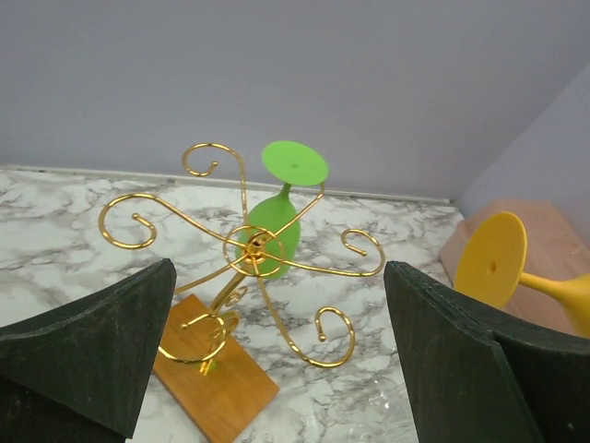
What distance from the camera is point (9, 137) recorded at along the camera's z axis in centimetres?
64.1

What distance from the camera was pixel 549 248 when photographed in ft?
2.30

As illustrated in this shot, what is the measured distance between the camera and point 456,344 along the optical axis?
3.34 inches

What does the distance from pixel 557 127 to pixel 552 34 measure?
0.23m

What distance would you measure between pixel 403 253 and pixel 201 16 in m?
0.64

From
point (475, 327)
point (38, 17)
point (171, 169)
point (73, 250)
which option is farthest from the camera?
point (171, 169)

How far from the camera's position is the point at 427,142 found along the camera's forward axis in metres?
0.87

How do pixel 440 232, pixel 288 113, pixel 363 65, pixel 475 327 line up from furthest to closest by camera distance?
pixel 440 232, pixel 288 113, pixel 363 65, pixel 475 327

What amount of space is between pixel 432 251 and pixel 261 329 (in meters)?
0.51

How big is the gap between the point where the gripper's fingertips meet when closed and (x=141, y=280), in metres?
0.05

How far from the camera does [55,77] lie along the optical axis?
575mm

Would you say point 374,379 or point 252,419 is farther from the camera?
point 374,379

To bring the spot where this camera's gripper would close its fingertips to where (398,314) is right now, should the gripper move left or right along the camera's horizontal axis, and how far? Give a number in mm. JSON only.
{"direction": "right", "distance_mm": 43}

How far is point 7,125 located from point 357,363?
74.5 centimetres

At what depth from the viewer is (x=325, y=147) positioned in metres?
0.82

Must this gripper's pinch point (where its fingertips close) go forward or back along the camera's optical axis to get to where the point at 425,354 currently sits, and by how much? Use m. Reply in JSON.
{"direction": "back", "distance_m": 0.044}

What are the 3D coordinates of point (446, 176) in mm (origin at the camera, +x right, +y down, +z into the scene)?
(415, -137, 1002)

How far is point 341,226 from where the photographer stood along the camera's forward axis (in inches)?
33.76

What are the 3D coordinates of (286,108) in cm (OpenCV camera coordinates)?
(-2.2, -23.2, 71.2)

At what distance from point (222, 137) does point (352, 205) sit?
368mm

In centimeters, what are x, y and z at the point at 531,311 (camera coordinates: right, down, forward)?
(43.6, 15.9, 66.6)

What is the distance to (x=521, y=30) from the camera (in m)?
0.68

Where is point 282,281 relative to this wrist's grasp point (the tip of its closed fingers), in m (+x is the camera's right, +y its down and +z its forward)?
(-0.023, 0.091, 0.559)

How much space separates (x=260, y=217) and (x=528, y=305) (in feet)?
1.83

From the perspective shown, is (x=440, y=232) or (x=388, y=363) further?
(x=440, y=232)

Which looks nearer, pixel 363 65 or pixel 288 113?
pixel 363 65

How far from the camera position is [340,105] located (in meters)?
0.73
